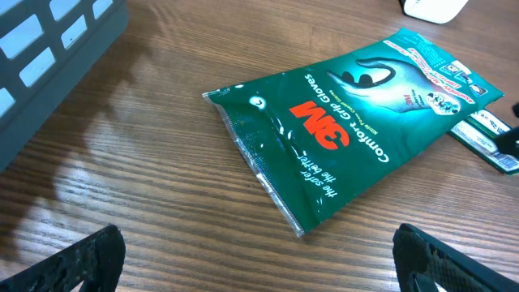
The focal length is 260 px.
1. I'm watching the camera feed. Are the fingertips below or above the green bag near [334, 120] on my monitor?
Below.
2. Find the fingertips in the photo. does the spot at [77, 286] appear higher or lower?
Lower.
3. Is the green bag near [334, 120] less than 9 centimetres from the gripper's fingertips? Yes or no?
No.
